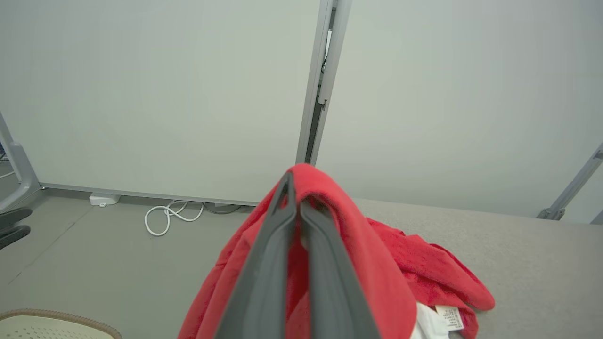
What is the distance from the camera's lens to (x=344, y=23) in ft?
1.931

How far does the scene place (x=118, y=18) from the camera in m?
0.561

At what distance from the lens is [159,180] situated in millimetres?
823

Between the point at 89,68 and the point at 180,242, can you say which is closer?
the point at 89,68

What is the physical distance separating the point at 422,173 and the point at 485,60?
399 millimetres

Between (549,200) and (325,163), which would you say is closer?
(325,163)

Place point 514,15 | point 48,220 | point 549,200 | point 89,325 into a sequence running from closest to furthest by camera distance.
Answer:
point 89,325 → point 514,15 → point 48,220 → point 549,200

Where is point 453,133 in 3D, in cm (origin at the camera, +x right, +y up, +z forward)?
(51.3, 11.5, 75.2)

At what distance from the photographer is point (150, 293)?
0.628m

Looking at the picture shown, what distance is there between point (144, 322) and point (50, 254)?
41.0 cm

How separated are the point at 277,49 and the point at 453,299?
64.6 cm

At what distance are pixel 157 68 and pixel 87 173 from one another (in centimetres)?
49.5

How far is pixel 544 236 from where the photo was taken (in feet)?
1.641

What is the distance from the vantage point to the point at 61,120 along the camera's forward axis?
0.692m

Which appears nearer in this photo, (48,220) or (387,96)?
(387,96)

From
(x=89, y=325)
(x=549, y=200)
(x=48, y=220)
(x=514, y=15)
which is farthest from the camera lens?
(x=549, y=200)

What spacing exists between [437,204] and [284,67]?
0.789 meters

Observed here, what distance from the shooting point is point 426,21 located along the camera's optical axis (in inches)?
22.88

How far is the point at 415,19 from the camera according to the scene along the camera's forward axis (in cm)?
57.8

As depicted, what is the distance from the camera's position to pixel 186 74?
0.641 m

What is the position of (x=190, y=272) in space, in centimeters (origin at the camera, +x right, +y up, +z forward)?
(-33.7, -32.2, 69.9)

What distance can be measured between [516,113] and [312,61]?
68.1 centimetres

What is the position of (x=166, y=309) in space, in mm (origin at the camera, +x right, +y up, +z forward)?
(-356, -379, 600)
